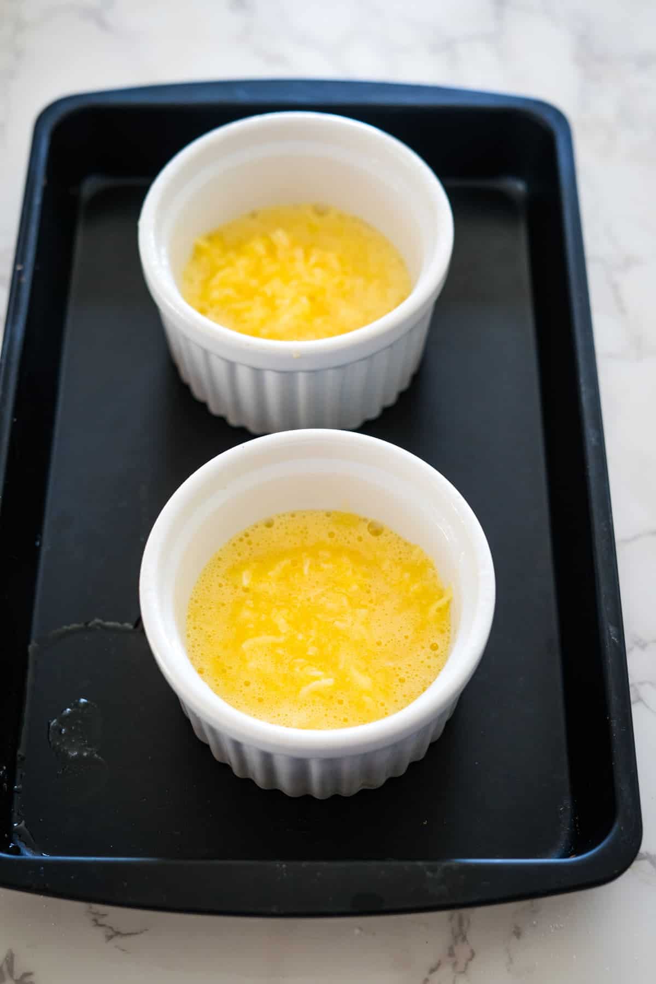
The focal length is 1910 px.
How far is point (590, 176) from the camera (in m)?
0.64
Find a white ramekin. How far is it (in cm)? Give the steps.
Position in the image: (317, 486)
Opposite edges: (311, 430), (323, 796)
Size in the image = √((323 - 311)² + (796 - 430)²) = 366 px
Actual size ≈ 9.7 cm
Depth = focal length × actual size / size in the image = 1910 × 9.7 / 366 = 50.6 cm
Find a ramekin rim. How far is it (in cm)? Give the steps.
Position in the image: (299, 735)
Opposite edges: (140, 599), (482, 646)
Size in the image = √((482 - 140)² + (646 - 599)²) = 345 px
Actual size ≈ 8.7 cm
Depth = focal length × actual size / size in the image = 1910 × 8.7 / 345 = 48.2 cm
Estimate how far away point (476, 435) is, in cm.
57.5
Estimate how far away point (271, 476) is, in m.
0.53
